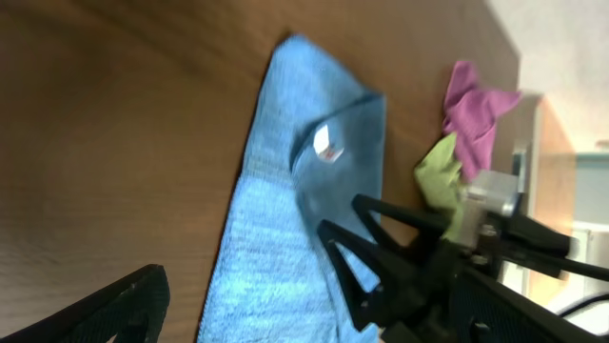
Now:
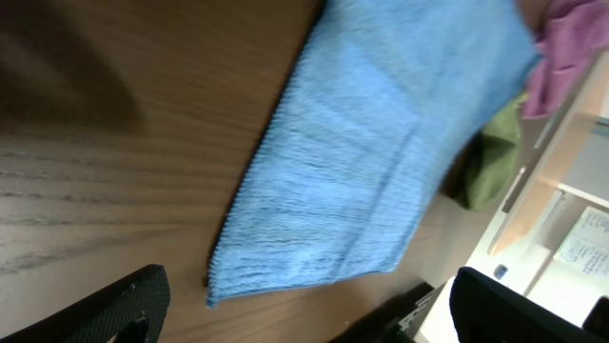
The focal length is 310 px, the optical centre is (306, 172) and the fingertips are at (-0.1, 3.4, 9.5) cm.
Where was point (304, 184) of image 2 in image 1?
[260, 288]
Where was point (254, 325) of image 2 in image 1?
out of view
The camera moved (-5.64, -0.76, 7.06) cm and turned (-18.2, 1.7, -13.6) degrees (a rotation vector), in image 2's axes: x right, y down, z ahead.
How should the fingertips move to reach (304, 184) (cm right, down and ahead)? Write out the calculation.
Same point in image 1: (260, 288)
Lens distortion: small
Corrected for the turn = (260, 288) rotated by (18.2, -1.7, 13.6) degrees = (240, 172)
Parallax in x = 240 - 304 = -64 px
Pixels from centre = 240 - 306 = -66 px
Depth = (focal length * move right - pixels from centre * move ahead) / parallax = (310 * (-5.64) - (-66) * 7.06) / (-64) = (-1748.4 - (-465.96)) / (-64) = -1282.44 / (-64) = 20.0 cm
Right of the camera = (x - centre x) * depth / focal length = (304 - 306) * 20.0 / 310 = -0.1 cm
Down from the camera = (y - centre y) * depth / focal length = (184 - 172) * 20.0 / 310 = 0.8 cm
Offset = (right, down, depth) - fingertips = (-0.1, 0.8, 20.0) - (-0.1, 3.4, 9.5) = (0.0, -2.6, 10.5) cm
If I closed now, would that point be between the fingertips? no
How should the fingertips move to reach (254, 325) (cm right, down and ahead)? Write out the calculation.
Same point in image 1: out of view, so can't triangulate
Depth: about 25.0 cm
Right of the camera = (x - centre x) * depth / focal length = (254 - 306) * 25.0 / 310 = -4.2 cm
Down from the camera = (y - centre y) * depth / focal length = (325 - 172) * 25.0 / 310 = 12.3 cm
Offset = (right, down, depth) - fingertips = (-4.2, 12.3, 25.0) - (-0.1, 3.4, 9.5) = (-4.1, 8.9, 15.5) cm
If I closed now, would that point be between the fingertips? no
